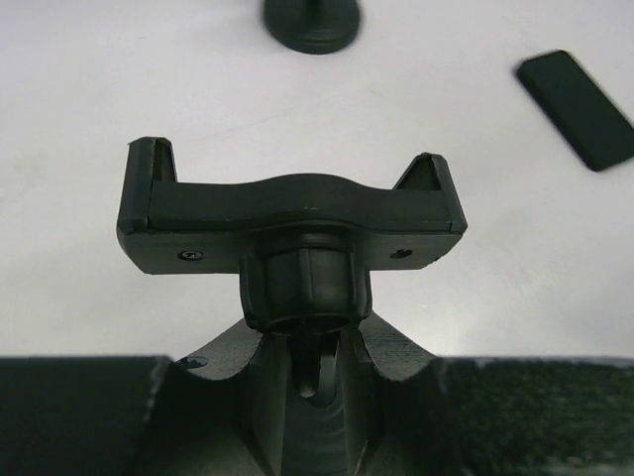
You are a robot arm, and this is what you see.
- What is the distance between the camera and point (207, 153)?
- 34.3 cm
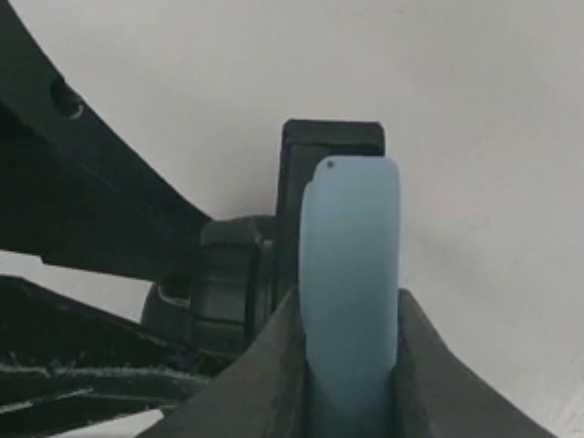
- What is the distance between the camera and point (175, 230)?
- 19.2 cm
